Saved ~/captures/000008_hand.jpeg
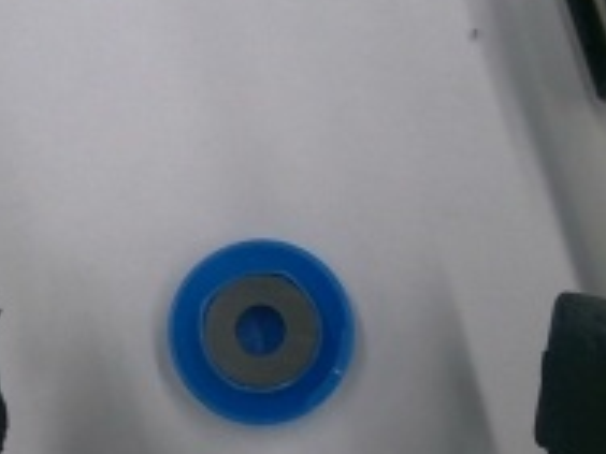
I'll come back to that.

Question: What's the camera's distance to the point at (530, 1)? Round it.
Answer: 13 centimetres

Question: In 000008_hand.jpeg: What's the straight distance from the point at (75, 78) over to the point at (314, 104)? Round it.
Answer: 4 centimetres

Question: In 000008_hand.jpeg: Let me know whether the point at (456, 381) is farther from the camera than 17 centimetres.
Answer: no

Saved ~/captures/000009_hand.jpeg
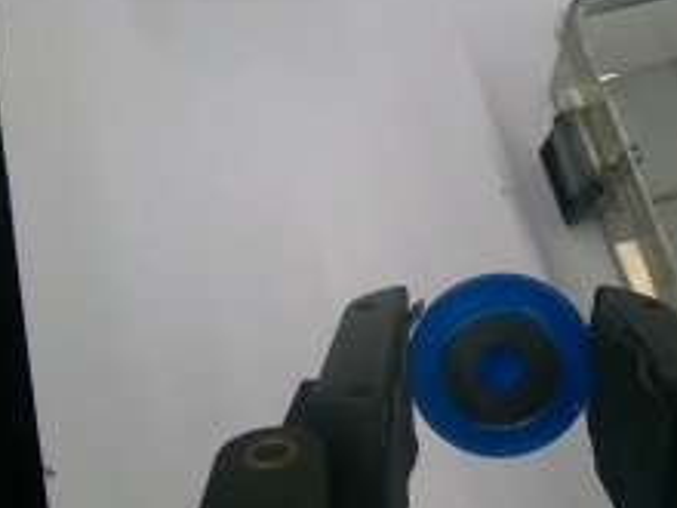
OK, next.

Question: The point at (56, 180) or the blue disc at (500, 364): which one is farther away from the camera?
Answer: the point at (56, 180)

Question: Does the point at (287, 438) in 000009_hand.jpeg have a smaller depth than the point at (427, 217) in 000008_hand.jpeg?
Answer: yes

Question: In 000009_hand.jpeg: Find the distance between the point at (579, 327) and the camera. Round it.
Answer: 8 centimetres

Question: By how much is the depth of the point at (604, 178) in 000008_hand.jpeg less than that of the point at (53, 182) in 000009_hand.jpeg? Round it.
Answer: 10 centimetres

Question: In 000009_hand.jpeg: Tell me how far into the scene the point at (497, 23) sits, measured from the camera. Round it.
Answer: 23 centimetres

